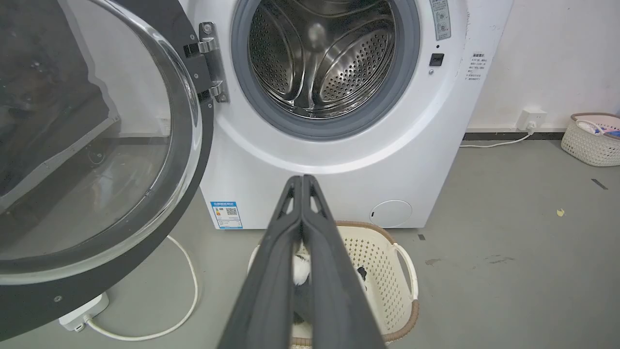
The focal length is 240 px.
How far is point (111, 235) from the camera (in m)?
0.293
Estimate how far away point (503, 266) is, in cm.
61.1
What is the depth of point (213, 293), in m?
0.571
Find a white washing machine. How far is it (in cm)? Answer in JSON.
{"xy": [356, 74], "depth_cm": 77.3}
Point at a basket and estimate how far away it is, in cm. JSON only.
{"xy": [373, 250], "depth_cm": 55.5}
